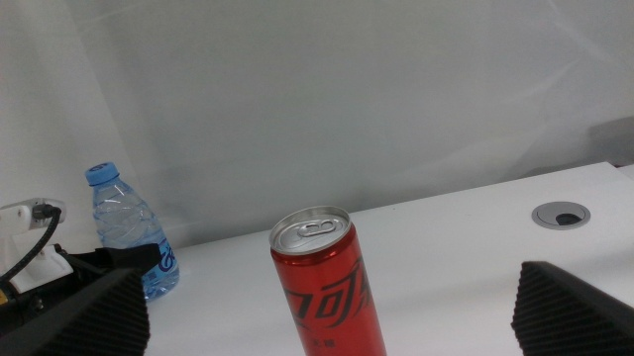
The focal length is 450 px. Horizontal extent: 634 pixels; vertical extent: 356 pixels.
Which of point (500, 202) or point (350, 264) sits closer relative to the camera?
point (350, 264)

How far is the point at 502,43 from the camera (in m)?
0.556

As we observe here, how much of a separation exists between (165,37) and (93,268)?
0.278m

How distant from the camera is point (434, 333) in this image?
376 millimetres

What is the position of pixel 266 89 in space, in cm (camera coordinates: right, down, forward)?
(-5.6, -11.6, 56.5)

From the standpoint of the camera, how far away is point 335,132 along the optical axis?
1.935 feet

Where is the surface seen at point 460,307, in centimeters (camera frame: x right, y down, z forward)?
(13.2, 11.2, 39.8)

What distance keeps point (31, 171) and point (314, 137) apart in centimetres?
37.6

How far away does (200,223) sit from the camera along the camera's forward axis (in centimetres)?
64.2

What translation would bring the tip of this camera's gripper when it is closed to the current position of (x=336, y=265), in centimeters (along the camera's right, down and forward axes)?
(0.7, 1.7, 14.0)

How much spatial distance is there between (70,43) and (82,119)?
9.3 cm

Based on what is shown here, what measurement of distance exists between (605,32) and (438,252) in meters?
0.361

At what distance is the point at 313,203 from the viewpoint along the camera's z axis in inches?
24.97

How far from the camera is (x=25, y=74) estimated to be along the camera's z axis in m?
0.545

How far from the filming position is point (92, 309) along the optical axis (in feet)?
0.312

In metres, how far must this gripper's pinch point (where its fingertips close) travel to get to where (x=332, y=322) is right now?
0.162

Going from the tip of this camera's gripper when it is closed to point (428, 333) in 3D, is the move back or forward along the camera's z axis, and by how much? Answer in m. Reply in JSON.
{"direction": "forward", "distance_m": 0.259}

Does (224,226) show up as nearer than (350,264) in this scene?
No

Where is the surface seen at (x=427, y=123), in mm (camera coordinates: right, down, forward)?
(153, -76, 590)

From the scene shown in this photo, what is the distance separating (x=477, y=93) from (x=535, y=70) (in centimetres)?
7.6

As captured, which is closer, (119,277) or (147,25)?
(119,277)

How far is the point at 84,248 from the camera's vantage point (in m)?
0.648

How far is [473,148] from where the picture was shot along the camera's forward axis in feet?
2.004

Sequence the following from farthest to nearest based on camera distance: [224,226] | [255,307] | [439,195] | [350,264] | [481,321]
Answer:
[224,226], [439,195], [255,307], [481,321], [350,264]

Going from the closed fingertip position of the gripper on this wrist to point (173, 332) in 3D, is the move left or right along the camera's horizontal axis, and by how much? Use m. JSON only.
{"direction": "left", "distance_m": 0.150}

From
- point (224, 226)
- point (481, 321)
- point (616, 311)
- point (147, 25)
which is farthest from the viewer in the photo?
point (224, 226)
